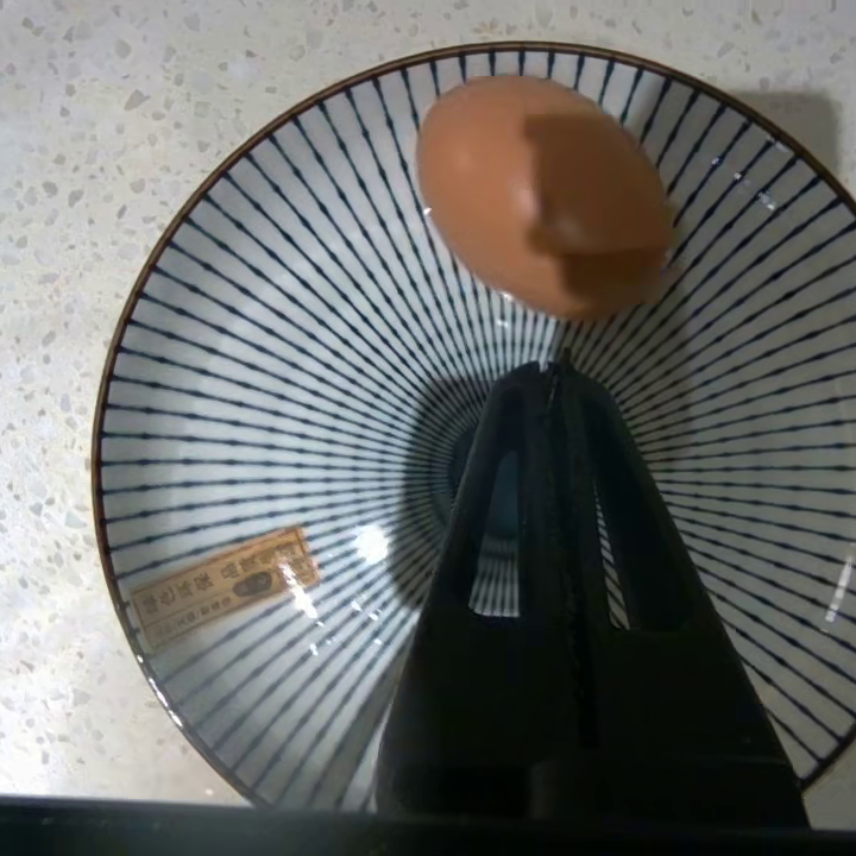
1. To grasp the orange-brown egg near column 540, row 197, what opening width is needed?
41 mm
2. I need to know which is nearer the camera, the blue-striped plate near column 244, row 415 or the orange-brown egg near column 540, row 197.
the orange-brown egg
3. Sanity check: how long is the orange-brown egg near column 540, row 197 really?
58 mm
